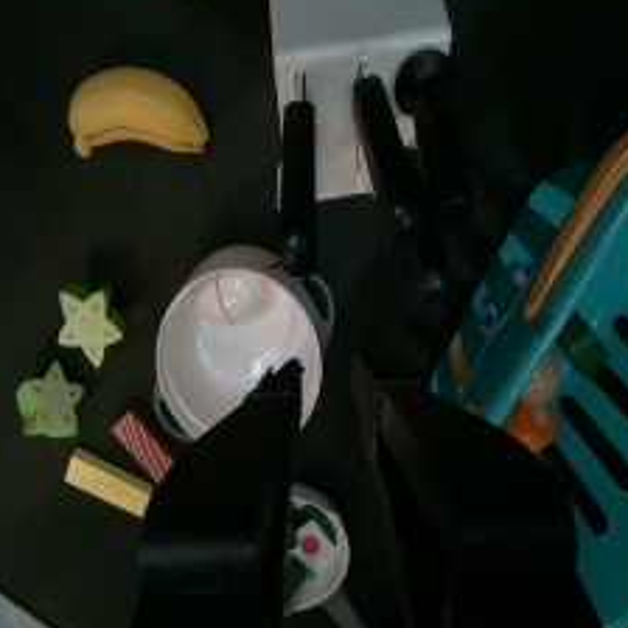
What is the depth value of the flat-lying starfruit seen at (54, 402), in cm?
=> 34.8
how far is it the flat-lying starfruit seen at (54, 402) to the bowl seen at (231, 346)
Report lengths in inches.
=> 6.0
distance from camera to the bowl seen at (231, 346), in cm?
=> 33.1
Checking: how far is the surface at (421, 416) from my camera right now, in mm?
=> 99
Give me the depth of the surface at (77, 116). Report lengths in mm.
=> 264
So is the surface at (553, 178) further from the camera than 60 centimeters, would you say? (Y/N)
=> N
